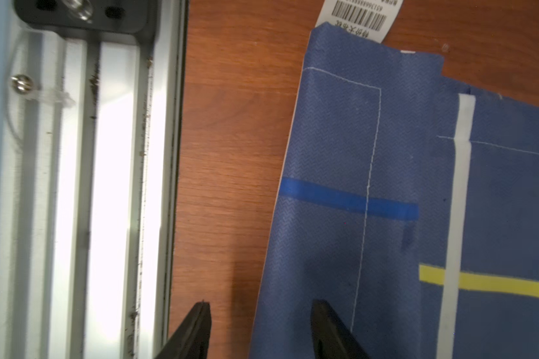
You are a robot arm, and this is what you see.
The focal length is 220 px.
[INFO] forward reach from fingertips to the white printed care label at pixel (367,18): 3.8 in
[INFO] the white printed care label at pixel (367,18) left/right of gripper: Right
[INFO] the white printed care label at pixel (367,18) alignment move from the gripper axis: 2.3 in to the right; 4.6 in up
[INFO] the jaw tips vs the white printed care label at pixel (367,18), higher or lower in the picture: Lower
